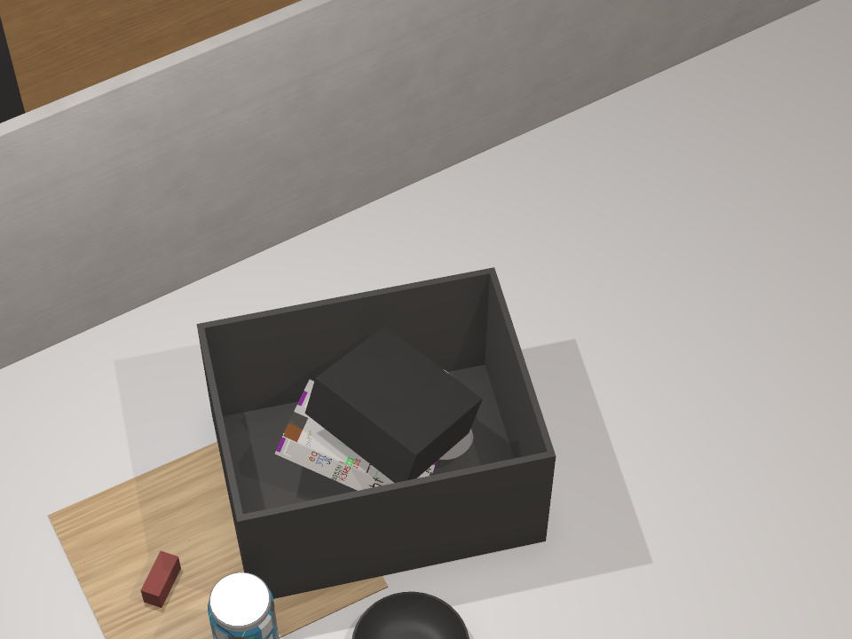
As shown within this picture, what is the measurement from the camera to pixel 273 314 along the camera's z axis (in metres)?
2.420

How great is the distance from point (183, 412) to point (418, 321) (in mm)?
363

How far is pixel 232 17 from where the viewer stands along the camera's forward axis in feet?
14.251

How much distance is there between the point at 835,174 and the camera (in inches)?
112.18

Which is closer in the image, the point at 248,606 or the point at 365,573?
the point at 248,606

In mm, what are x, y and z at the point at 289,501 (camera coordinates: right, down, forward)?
(-184, 246, 2507)

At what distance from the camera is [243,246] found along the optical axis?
2.805m

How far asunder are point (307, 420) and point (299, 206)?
464 mm

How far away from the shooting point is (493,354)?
8.384 feet

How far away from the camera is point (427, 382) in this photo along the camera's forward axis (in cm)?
239.9

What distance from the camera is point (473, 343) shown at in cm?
258.7

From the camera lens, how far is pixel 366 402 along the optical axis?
2.348 m

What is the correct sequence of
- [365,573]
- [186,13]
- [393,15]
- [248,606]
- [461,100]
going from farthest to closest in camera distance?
[186,13] > [461,100] > [393,15] > [365,573] > [248,606]

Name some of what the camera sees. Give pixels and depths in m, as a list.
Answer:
- jar [242,608]: 2.257 m

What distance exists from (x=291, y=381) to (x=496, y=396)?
28.7 cm

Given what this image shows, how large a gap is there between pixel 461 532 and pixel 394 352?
0.248 metres

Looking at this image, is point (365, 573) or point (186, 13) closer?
point (365, 573)

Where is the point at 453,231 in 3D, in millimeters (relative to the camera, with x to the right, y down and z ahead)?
(42, -132, 2783)
